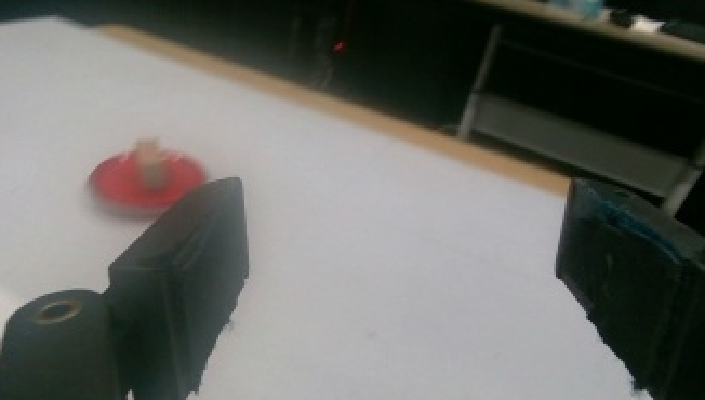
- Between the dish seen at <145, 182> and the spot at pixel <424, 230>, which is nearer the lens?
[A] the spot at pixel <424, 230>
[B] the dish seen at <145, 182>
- B
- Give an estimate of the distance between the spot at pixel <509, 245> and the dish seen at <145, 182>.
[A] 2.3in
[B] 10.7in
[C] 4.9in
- B
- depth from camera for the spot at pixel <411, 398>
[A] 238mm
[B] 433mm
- A
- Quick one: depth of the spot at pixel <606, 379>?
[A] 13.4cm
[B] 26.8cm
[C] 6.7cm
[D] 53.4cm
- B
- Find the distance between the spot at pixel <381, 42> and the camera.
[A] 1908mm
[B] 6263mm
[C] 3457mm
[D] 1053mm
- A
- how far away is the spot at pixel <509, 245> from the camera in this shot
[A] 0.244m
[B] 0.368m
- B
